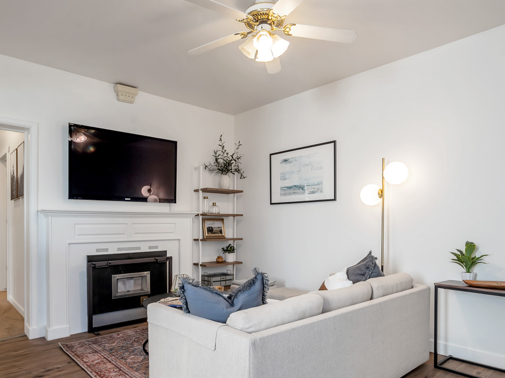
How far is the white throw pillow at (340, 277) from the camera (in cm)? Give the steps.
Opposite edges: (325, 286), (347, 277)
Real size ≈ 19.7 cm
Apparent size = √((347 - 325)² + (286 - 277)²) = 24 px
Focal length ≈ 370 px
Distance = focal length × real size / apparent size = 370 × 19.7 / 24 = 303.7 cm
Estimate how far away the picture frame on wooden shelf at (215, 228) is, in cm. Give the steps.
Opposite edges: (202, 228), (224, 228)
Real size ≈ 29.5 cm
Apparent size = 224 - 202 = 22 px
Distance = focal length × real size / apparent size = 370 × 29.5 / 22 = 496.1 cm
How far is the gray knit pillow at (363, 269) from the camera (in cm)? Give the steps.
Opposite edges: (347, 278), (378, 264)
Real size ≈ 27.3 cm
Apparent size = √((378 - 347)² + (278 - 264)²) = 34 px
Distance = focal length × real size / apparent size = 370 × 27.3 / 34 = 297.1 cm
